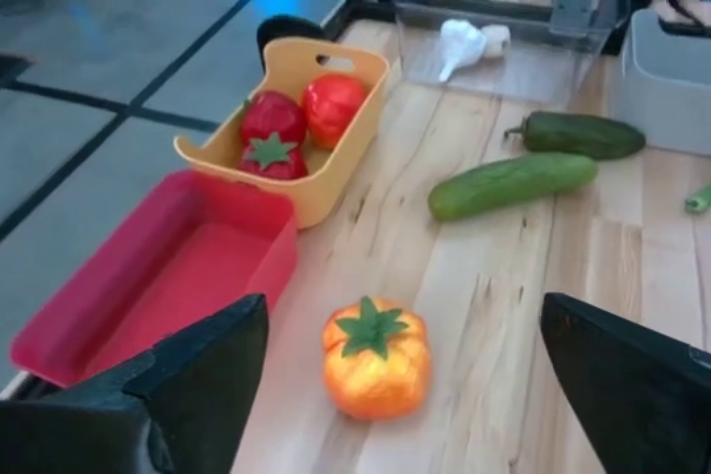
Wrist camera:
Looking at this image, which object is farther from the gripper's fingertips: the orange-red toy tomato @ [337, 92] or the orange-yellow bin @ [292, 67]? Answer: orange-yellow bin
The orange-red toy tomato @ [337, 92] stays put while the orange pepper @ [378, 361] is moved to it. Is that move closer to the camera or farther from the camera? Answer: farther
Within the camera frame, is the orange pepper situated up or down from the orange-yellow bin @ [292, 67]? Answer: down
